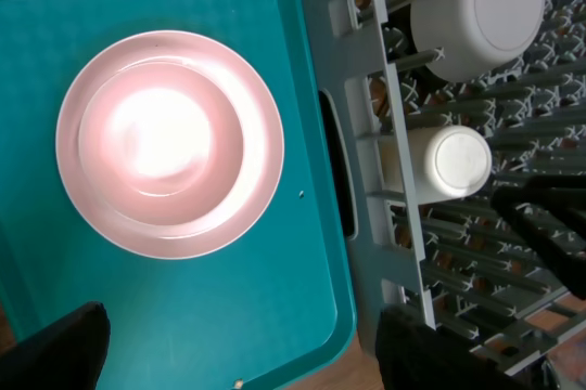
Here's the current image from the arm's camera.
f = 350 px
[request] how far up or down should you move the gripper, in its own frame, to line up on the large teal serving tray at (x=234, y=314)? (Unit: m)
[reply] down: 0.188 metres
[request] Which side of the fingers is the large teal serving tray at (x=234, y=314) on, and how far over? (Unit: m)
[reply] left: 0.009 metres
